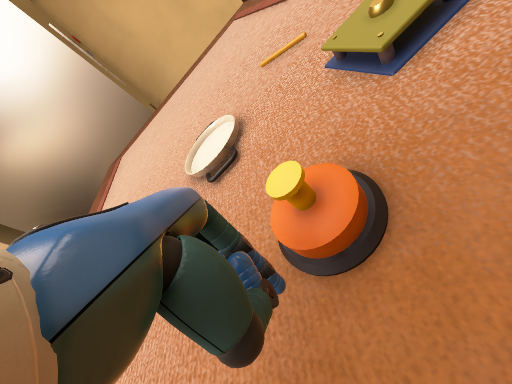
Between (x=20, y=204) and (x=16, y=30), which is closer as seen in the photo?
(x=16, y=30)

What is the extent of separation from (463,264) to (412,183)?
68 millimetres

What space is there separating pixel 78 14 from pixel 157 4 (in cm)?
77.5

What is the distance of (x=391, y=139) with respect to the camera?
0.216 meters

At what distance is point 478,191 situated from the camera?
15.2cm

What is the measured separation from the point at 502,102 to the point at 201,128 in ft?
1.945

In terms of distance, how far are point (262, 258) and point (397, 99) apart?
0.713 feet

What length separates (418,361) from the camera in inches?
5.10

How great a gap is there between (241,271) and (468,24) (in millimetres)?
320

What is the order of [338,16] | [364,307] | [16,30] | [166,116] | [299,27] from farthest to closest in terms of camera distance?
[16,30], [166,116], [299,27], [338,16], [364,307]

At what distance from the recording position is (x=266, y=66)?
1.806 ft

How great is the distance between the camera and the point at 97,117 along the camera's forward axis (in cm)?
225.6

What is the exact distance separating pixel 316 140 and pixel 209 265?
0.243 metres

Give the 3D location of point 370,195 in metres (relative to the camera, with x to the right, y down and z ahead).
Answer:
(0.096, 0.003, 0.190)

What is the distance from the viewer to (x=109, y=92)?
2.185 metres

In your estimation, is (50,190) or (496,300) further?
(50,190)

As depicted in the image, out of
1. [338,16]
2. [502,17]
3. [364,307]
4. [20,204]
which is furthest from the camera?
[20,204]

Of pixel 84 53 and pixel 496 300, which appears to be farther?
pixel 84 53

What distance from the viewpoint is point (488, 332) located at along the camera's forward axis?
11.8cm

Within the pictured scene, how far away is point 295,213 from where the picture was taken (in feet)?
0.645

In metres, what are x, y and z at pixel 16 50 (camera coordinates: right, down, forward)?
(-1.951, -1.152, 1.843)

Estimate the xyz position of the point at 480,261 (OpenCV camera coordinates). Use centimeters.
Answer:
(13.3, 4.1, 13.4)

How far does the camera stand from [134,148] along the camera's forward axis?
131.3 cm
